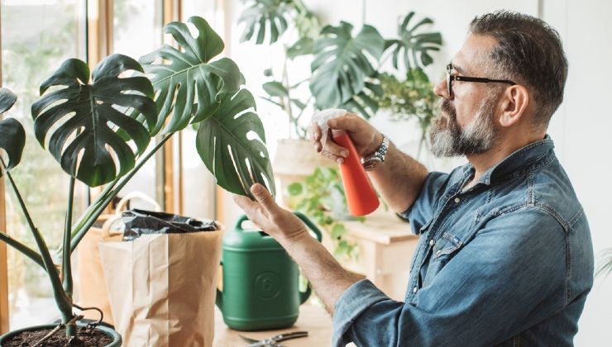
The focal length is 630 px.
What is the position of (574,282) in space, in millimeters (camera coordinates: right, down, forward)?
(494, 200, 1165)

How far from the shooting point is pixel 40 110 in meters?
1.05

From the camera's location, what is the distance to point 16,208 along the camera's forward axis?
6.13ft

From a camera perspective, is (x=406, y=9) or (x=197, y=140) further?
(x=406, y=9)

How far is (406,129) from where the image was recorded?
9.99 ft

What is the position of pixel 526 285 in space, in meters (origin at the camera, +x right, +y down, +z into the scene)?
(0.38, 0.19, 1.09)

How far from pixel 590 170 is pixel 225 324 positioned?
1.43 meters

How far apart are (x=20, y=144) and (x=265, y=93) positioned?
2373 millimetres

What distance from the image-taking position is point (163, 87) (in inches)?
50.3

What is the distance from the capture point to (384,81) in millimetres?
2781

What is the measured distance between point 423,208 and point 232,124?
24.1 inches

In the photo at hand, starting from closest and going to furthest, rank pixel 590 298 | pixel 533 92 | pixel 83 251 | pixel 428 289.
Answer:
pixel 428 289 < pixel 533 92 < pixel 83 251 < pixel 590 298

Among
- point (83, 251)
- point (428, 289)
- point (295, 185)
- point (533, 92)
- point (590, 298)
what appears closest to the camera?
point (428, 289)

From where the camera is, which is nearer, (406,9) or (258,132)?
(258,132)

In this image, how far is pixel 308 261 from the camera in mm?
1299

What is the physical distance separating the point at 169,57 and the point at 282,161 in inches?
61.7

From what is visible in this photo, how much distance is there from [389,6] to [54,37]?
1.68m

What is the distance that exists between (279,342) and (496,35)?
0.88 meters

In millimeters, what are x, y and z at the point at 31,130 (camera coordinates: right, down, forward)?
(-852, -134, 1959)

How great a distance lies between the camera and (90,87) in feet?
3.58

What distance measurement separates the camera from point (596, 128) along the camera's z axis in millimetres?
2244

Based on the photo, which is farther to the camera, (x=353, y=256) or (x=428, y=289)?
(x=353, y=256)

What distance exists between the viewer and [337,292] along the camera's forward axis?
124 centimetres
